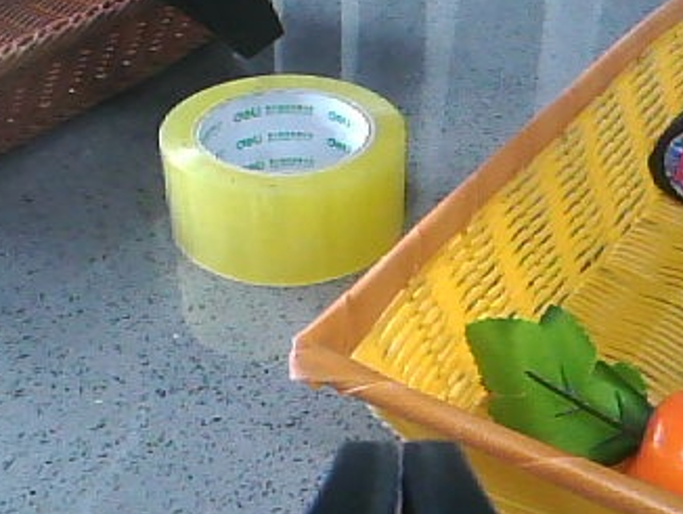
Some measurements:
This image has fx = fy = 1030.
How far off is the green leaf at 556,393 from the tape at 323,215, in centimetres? Around 15.7 cm.
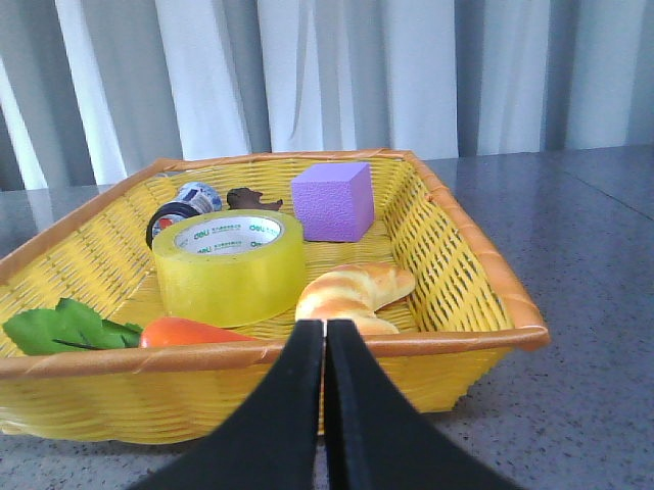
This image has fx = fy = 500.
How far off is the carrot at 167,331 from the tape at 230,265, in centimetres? Around 7.7 cm.
